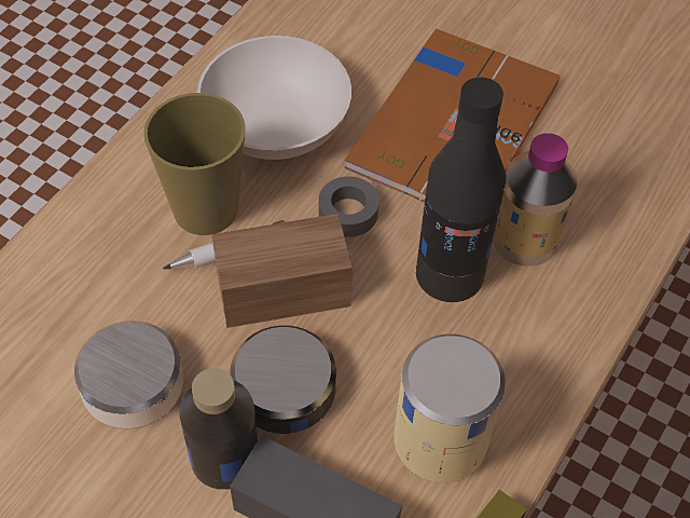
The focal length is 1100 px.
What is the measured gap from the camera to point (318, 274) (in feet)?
2.952

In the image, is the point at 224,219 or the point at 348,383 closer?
the point at 348,383

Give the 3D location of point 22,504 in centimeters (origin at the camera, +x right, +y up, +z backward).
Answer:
(-25.0, -19.0, -84.5)

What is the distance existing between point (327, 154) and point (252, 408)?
325 mm

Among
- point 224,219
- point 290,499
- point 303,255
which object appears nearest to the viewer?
point 290,499

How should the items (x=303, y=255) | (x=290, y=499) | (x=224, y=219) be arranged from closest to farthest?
(x=290, y=499) → (x=303, y=255) → (x=224, y=219)

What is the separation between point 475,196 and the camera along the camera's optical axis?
0.838 metres

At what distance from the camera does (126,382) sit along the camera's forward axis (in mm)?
867

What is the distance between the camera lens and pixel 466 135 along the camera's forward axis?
80.2cm

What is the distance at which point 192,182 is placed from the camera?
2.991 feet

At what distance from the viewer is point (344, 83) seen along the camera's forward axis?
1.045 m

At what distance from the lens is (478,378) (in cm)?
79.1

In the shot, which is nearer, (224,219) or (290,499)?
(290,499)

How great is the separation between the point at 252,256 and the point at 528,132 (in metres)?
0.320

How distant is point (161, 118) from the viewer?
3.077 feet

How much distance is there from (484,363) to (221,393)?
190mm

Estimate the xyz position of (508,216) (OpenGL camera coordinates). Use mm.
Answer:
(138, 36, -940)

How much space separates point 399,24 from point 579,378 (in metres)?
0.435

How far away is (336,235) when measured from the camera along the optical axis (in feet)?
3.017

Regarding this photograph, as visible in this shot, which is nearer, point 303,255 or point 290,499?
point 290,499

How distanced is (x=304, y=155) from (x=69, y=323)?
0.273 meters

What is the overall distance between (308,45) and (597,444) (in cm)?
78.3

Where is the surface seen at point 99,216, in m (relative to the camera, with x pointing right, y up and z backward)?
(-0.225, 0.039, -1.001)
